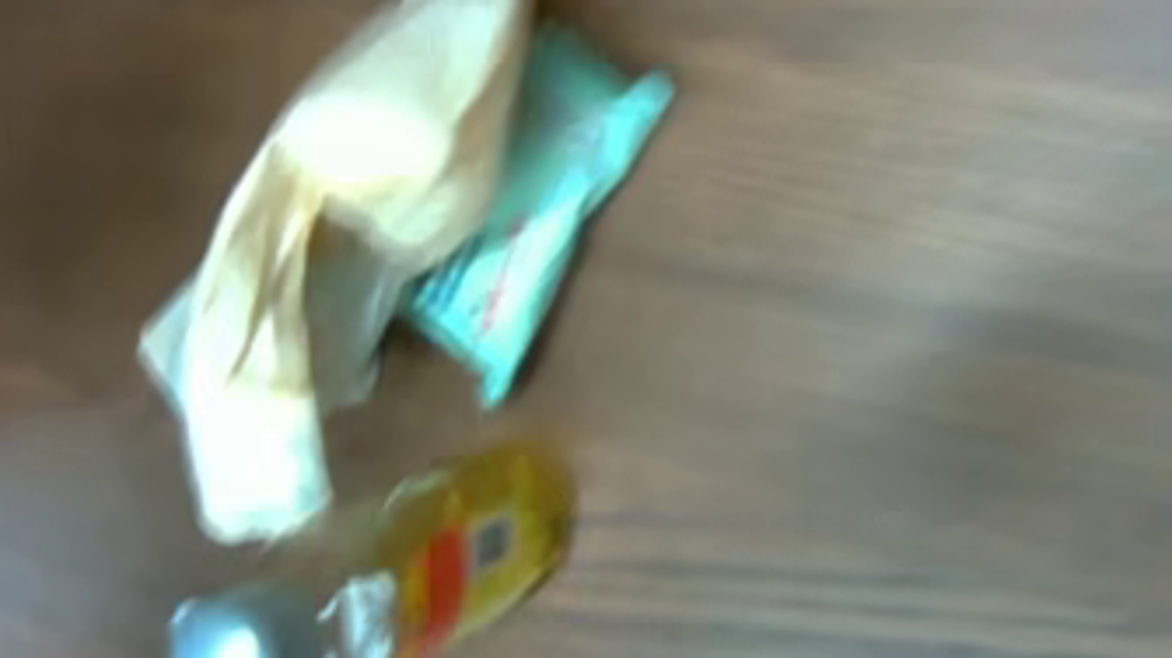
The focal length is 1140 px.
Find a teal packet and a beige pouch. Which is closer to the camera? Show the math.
Teal packet: at (586, 113), depth ≈ 37.0 cm
Beige pouch: at (369, 183), depth ≈ 30.1 cm
Compare the depths: 30.1 < 37.0
Closer: beige pouch
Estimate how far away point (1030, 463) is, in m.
0.367
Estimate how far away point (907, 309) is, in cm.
37.1
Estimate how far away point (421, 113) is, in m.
0.292
